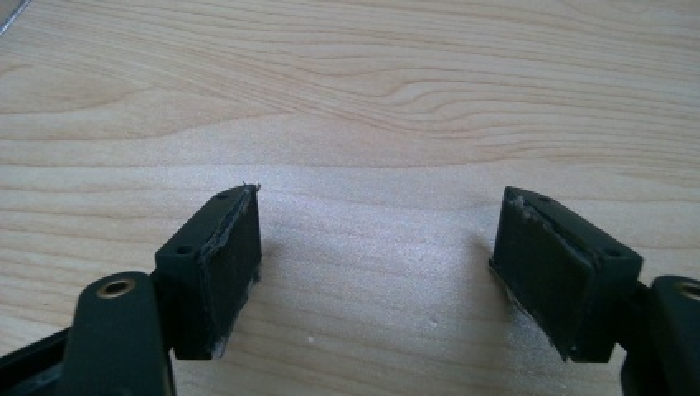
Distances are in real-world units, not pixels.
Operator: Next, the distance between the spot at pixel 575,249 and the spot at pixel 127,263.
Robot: 11.2 centimetres.
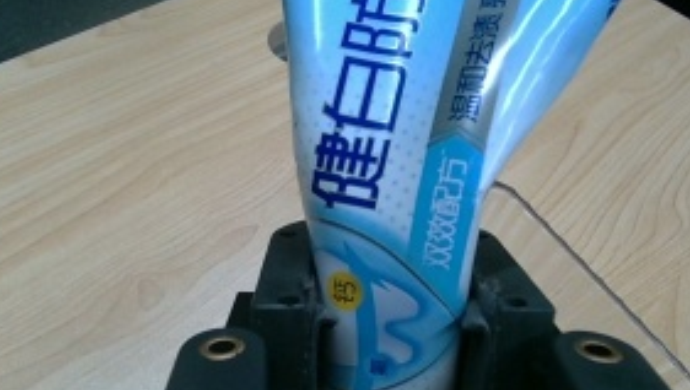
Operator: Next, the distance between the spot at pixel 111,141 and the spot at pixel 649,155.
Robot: 30.1 centimetres.
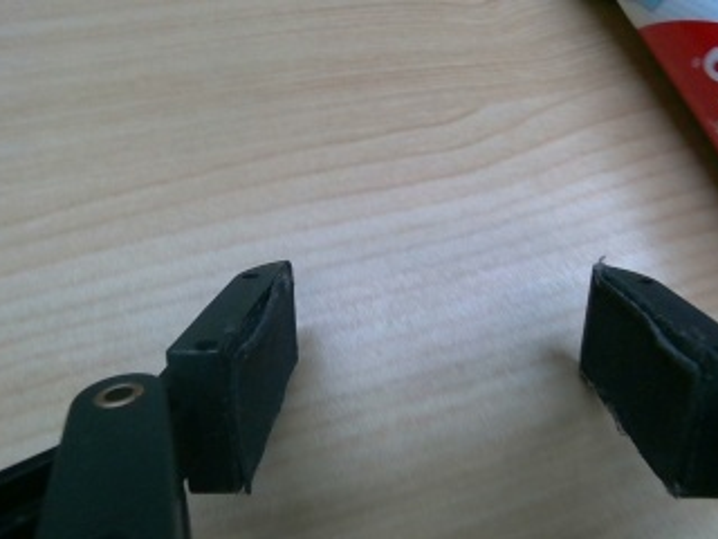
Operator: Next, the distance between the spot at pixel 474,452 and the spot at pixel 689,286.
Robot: 6.7 centimetres.
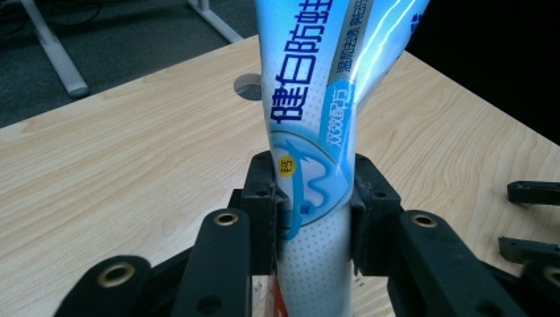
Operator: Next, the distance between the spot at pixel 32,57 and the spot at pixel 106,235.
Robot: 139.9 centimetres.
